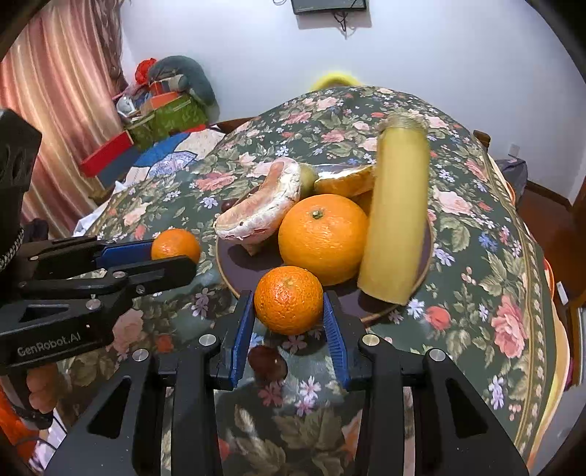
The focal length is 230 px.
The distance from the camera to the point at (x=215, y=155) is 34.1 cm.
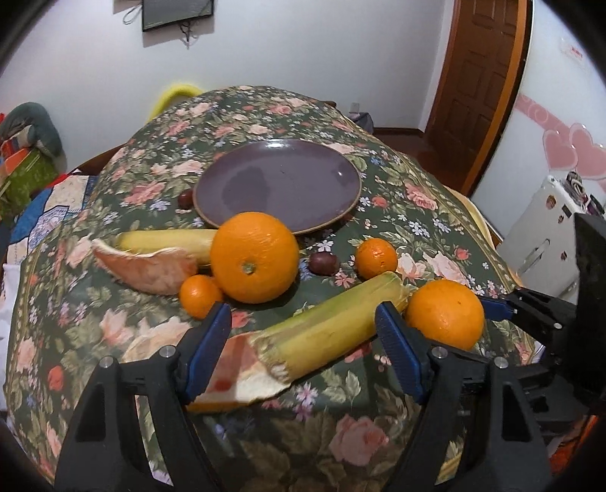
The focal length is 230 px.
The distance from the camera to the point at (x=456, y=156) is 165.0 cm.
